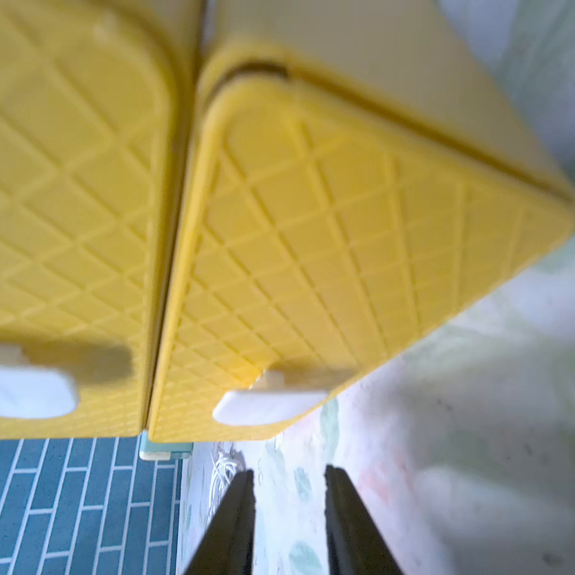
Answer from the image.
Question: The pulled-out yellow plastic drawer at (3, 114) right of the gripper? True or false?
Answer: false

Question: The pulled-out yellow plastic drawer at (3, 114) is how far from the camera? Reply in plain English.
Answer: Relative to the camera, the pulled-out yellow plastic drawer at (3, 114) sits at a depth of 3.9 centimetres.

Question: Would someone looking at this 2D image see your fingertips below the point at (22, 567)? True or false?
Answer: False.

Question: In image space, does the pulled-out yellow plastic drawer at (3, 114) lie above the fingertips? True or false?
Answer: True.

